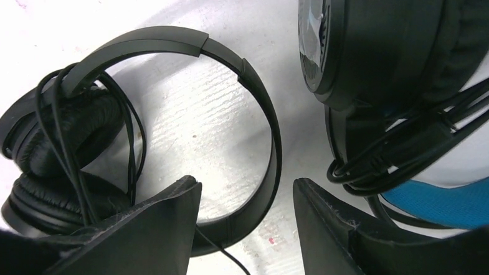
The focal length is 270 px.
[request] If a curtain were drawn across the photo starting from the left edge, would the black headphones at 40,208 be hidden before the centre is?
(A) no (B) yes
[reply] (B)
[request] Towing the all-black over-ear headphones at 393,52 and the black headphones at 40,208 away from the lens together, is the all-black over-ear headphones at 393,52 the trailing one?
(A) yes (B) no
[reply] (A)
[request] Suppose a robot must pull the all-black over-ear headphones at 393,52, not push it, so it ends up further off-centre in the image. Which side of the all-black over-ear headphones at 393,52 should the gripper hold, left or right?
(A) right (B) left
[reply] (A)
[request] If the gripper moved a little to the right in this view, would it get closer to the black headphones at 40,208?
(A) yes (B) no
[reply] (B)
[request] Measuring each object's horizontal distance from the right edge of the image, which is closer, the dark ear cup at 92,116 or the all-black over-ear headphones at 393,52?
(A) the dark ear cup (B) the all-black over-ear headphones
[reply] (B)
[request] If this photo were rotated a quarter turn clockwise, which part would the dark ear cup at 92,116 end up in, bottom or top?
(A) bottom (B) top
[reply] (B)
